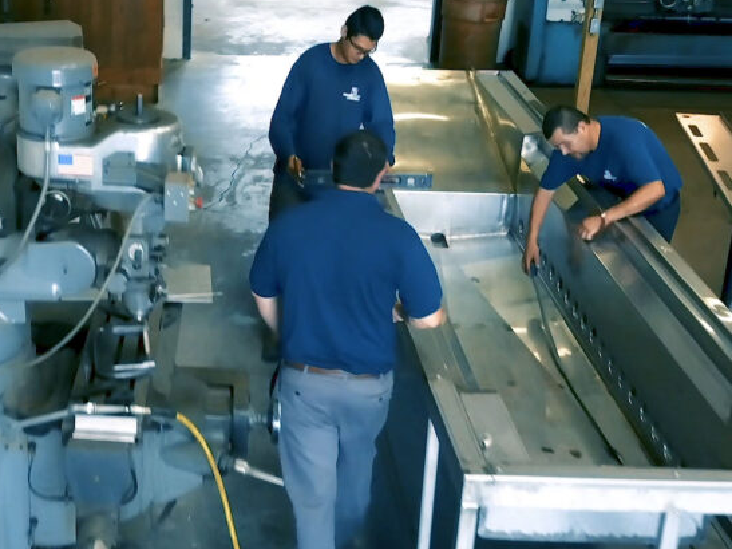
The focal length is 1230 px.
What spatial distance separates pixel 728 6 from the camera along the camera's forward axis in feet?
27.5

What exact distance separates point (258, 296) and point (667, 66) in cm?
671

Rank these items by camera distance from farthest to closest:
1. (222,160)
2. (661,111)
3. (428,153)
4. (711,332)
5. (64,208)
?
(661,111)
(222,160)
(428,153)
(711,332)
(64,208)

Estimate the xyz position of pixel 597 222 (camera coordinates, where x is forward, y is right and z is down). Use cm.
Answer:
(383, 71, -16)

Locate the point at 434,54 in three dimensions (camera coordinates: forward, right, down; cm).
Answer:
(904, 50, -161)

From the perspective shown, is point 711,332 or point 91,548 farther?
point 711,332

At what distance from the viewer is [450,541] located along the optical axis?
341 centimetres

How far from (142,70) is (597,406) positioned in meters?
4.23

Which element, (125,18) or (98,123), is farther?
(125,18)

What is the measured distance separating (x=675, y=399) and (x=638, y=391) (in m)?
0.28

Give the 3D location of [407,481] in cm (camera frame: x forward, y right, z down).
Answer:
(366, 12, 62)

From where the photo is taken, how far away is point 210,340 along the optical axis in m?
4.64

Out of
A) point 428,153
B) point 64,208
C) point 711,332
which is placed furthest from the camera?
point 428,153

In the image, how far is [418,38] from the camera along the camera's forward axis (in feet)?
31.6

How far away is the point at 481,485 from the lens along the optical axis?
242 centimetres

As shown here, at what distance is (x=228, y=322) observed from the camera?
15.7 ft

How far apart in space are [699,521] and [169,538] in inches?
58.6

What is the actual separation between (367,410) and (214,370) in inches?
14.8

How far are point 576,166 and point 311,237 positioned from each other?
146 cm

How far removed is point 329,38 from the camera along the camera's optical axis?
945 centimetres

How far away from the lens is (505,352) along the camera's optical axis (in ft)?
12.8

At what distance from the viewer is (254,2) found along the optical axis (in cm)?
1063

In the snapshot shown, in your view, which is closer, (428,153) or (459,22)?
(428,153)
